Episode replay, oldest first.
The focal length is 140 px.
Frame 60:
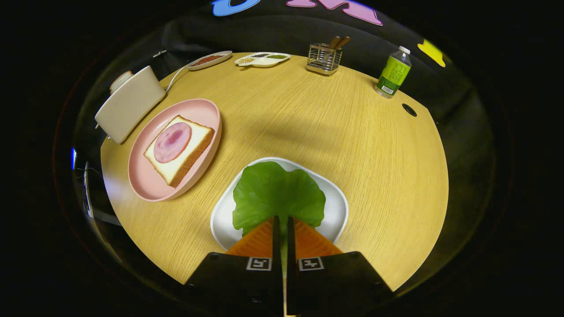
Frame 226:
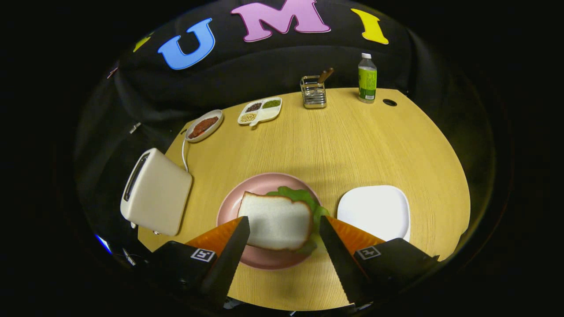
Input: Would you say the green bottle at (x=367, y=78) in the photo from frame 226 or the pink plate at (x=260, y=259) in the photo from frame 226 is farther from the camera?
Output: The green bottle
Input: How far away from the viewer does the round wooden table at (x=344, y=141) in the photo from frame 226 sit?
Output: Approx. 32.7 centimeters
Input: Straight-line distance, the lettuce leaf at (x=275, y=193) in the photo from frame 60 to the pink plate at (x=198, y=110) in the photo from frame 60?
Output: Approx. 24.1 centimeters
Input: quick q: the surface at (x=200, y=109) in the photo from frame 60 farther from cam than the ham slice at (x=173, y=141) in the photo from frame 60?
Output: Yes
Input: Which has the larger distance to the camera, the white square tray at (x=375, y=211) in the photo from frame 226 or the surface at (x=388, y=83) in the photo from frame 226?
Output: The surface at (x=388, y=83) in the photo from frame 226
